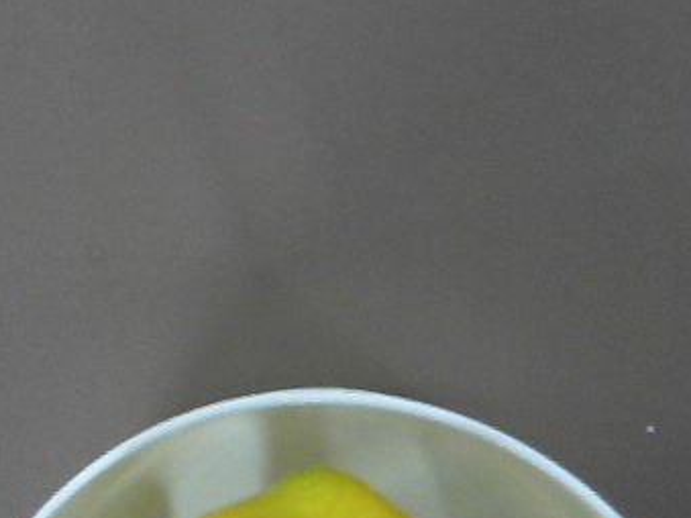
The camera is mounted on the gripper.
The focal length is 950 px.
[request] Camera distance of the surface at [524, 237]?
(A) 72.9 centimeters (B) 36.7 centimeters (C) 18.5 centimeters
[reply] C
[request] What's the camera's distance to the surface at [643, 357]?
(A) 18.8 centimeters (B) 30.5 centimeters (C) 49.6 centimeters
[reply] A
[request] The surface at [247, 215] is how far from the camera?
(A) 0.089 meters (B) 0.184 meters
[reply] B
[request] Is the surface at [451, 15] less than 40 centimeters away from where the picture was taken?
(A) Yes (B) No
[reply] A
